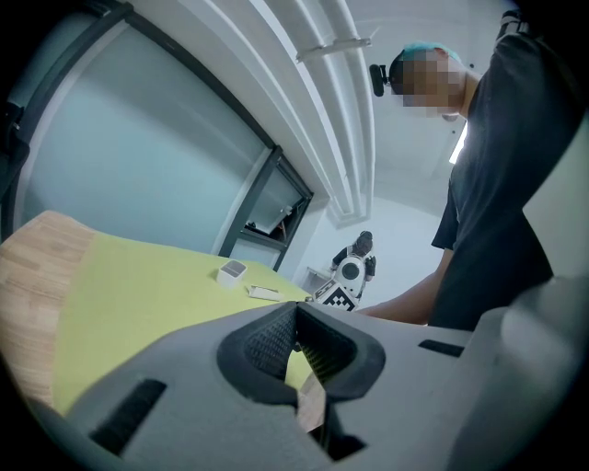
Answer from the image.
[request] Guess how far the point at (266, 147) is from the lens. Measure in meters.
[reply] Around 1.159 m.
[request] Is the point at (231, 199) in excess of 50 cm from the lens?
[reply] Yes.
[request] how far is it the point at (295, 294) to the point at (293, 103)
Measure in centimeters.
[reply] Around 132.8 cm.
